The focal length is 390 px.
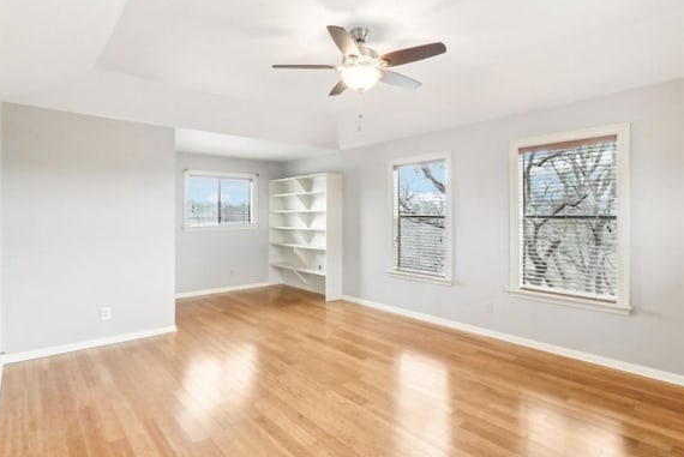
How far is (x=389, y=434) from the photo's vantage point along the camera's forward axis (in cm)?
242

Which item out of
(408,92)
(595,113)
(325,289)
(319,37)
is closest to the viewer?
(319,37)

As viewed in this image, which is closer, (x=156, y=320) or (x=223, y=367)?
(x=223, y=367)

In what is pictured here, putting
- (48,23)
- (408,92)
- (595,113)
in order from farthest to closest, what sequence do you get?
(408,92) → (595,113) → (48,23)

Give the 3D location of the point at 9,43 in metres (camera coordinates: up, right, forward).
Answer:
(1.18, -2.13, 2.54)

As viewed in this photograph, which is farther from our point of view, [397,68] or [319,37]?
[397,68]

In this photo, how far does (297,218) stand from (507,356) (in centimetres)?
445

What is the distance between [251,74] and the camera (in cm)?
360

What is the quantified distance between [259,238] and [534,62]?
5.43m

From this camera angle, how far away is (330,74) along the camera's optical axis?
3685mm

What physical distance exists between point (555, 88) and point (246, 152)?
4.49m

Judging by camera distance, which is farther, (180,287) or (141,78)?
(180,287)

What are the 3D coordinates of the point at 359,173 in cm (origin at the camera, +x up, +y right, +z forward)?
(84, 27, 588)

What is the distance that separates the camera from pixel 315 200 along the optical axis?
685cm

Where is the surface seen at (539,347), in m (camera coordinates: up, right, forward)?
(-1.19, 1.99, 3.85)

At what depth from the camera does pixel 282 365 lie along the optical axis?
11.7 ft

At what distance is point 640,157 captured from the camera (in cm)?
317

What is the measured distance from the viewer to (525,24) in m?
2.61

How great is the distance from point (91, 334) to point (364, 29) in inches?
156

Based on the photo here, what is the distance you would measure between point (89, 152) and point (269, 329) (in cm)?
270

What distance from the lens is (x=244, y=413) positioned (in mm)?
2720

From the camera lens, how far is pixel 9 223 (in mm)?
3678

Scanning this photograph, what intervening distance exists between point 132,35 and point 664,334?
15.4ft
